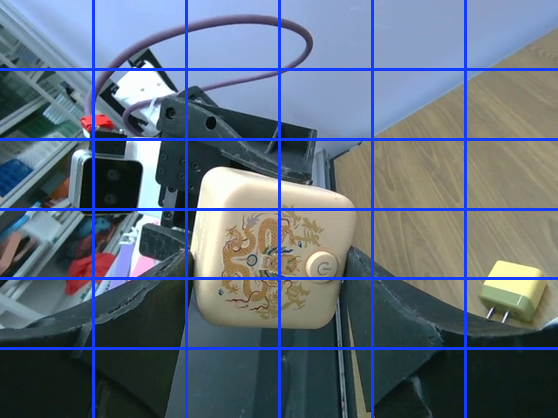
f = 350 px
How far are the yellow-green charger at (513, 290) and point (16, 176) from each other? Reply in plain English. Close to 2.354m.
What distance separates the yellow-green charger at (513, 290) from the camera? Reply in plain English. Somewhere near 0.304m.
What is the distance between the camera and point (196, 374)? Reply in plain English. 0.547m or so.
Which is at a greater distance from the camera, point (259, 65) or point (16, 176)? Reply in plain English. Probably point (16, 176).
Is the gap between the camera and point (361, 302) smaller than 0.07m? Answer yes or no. no
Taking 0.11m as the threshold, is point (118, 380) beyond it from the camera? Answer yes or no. no
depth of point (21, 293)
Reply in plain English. 1.627m.
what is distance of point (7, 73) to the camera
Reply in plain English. Close to 1.983m.
